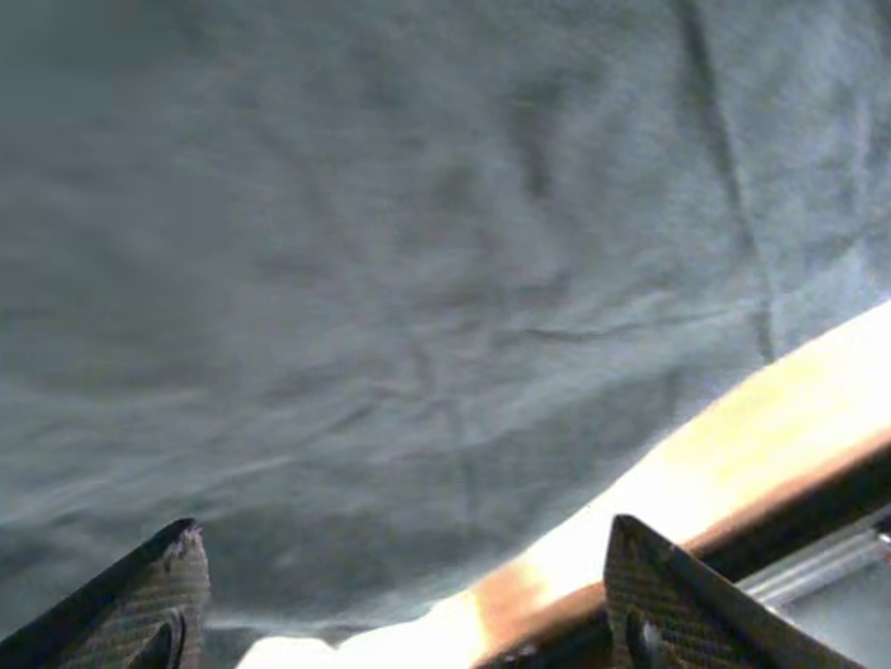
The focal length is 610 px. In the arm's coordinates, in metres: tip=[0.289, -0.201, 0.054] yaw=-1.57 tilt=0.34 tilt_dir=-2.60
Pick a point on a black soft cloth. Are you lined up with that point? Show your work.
Black soft cloth: pixel (299, 272)
Spot straight below the gripper: (357, 295)
Error right in the image: about -0.012 m
Error up in the image: about 0.009 m
Image right, in the arm's axes = (cos(yaw), sin(yaw)) = (cos(-1.57), sin(-1.57)) = (0.001, -1.000)
Image up, in the arm's axes = (-sin(yaw), cos(yaw)) = (1.000, 0.001)
Move = error right * image right + error up * image up = -0.012 * (0.001, -1.000) + 0.009 * (1.000, 0.001) = (0.009, 0.012) m
Goal = tip + move = (0.289, -0.201) + (0.009, 0.012) = (0.298, -0.189) m
Distance to move = sqrt(0.009^2 + 0.012^2) = 0.015 m
Lined up (within 0.02 m)? 0.015 < 0.02, so yes
